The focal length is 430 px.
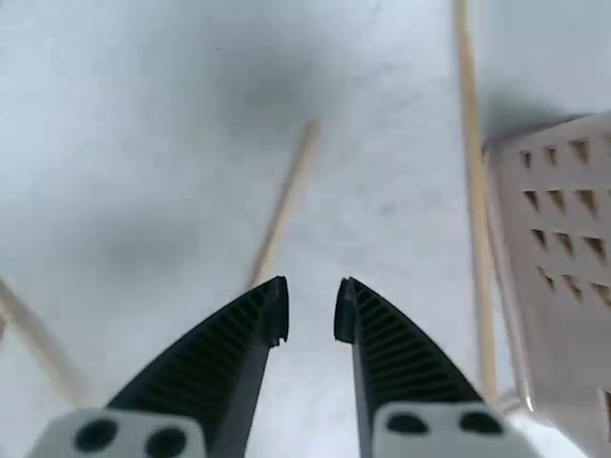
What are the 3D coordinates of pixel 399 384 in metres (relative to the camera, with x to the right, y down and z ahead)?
(0.017, 0.031, 0.087)

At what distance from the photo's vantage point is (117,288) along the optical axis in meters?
0.191

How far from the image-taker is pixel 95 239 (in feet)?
0.619

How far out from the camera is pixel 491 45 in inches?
7.67

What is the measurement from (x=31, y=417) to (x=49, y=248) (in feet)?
0.254

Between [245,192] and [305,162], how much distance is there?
0.097 feet

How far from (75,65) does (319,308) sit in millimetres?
149

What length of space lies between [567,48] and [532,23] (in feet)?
0.067

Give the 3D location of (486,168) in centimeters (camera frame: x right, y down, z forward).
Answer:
(7.7, -2.7, 19.4)

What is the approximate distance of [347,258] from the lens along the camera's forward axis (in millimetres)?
197

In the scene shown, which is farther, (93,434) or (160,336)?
(160,336)

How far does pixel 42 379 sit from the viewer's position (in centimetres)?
19.2

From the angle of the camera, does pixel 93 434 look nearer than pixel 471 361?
Yes

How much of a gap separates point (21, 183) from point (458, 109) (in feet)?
0.636

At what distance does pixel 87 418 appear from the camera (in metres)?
0.073

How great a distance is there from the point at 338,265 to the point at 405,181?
1.93 inches

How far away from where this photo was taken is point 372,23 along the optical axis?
0.625ft

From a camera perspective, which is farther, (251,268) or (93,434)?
(251,268)

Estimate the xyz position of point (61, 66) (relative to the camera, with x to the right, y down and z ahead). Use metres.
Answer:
(-0.107, -0.069, 0.183)

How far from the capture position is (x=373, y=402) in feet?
0.270

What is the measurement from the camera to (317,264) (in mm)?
196
